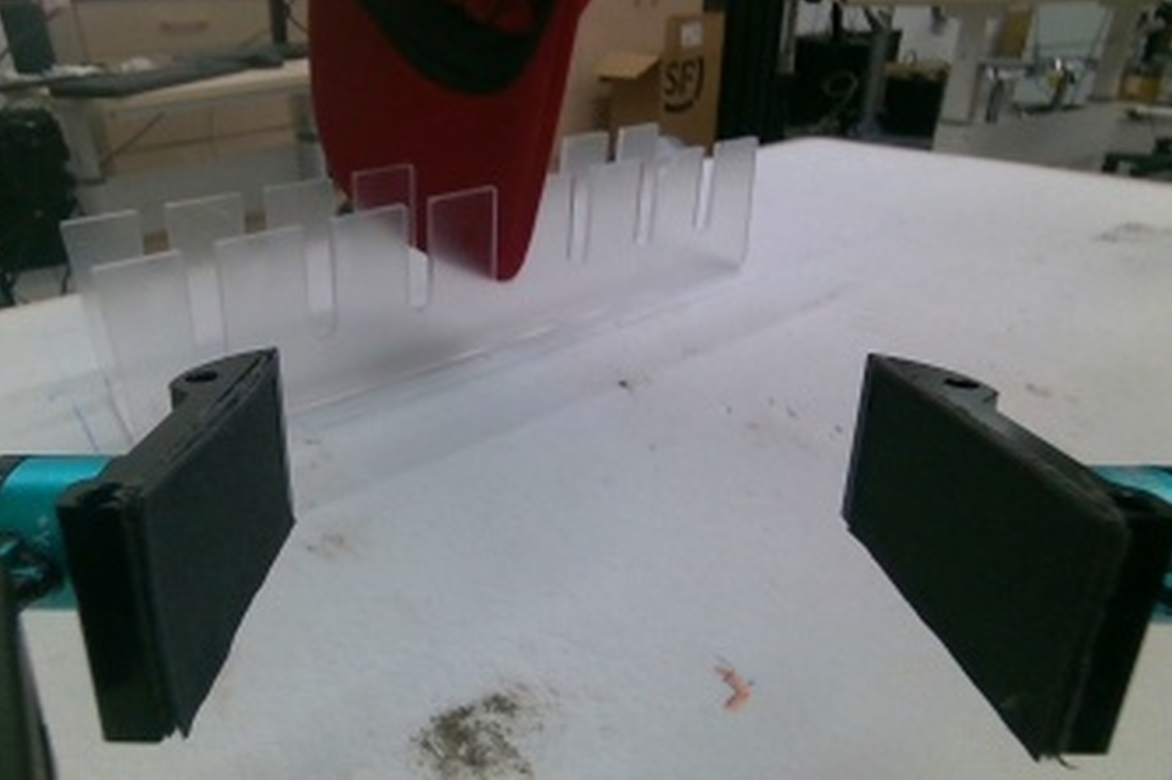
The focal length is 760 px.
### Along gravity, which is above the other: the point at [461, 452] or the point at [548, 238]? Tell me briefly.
It's the point at [548, 238].

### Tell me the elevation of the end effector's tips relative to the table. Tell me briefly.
I'd estimate 8.0 cm.

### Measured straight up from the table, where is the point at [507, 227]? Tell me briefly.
Its height is 5.4 cm.

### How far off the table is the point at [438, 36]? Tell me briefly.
It's 12.2 cm up.

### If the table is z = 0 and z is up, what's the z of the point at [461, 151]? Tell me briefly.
It's 8.1 cm up.

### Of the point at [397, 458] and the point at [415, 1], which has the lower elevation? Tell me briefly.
The point at [397, 458] is lower.

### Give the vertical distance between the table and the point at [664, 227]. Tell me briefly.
Its height is 3.5 cm.

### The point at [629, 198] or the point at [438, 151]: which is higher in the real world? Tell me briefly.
It's the point at [438, 151].

